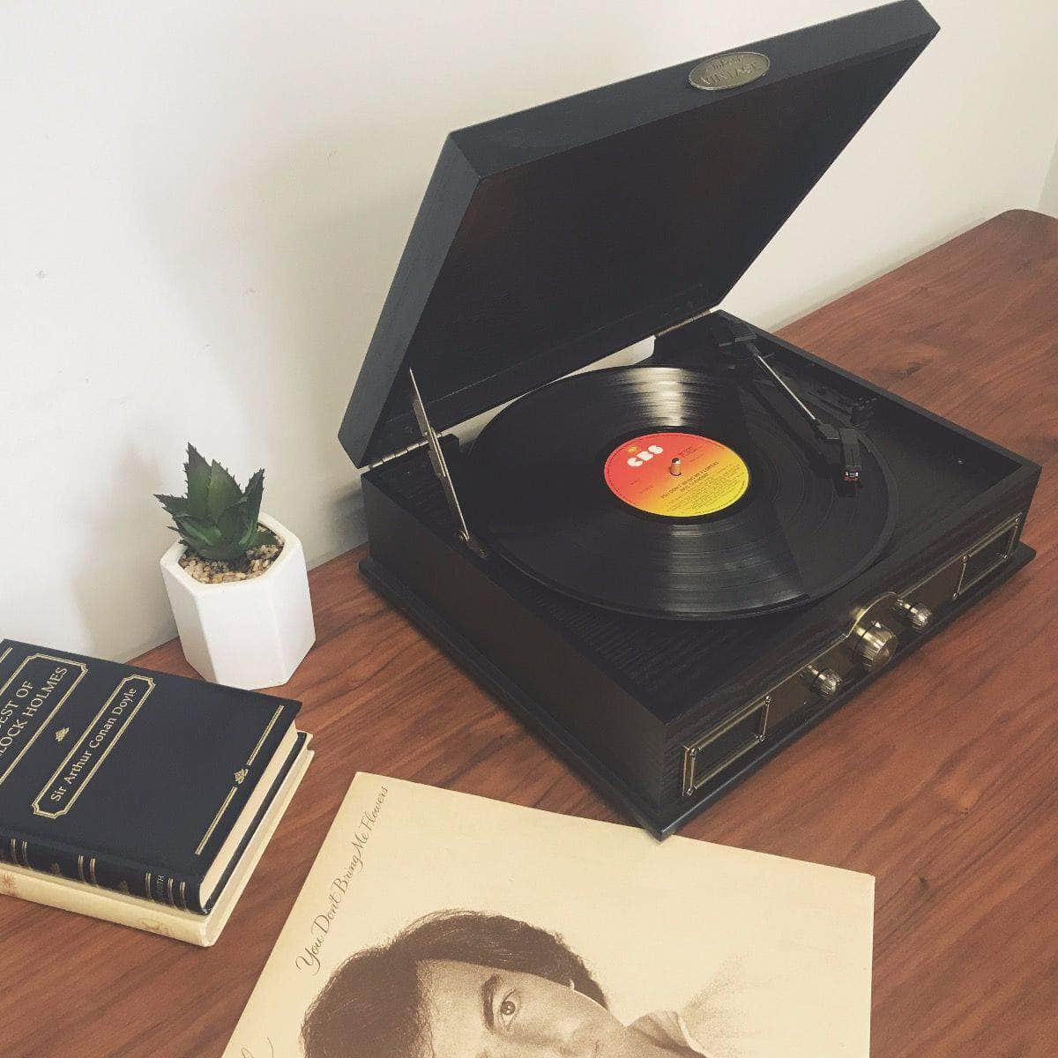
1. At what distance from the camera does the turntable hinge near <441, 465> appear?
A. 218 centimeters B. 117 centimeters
B. 117 centimeters
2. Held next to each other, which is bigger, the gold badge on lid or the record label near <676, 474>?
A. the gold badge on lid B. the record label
B. the record label
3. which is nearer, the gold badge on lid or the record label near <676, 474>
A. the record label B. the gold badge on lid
B. the gold badge on lid
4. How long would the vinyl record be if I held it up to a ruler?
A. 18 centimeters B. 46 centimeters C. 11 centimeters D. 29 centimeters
D. 29 centimeters
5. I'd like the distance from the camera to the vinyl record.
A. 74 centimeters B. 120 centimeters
B. 120 centimeters
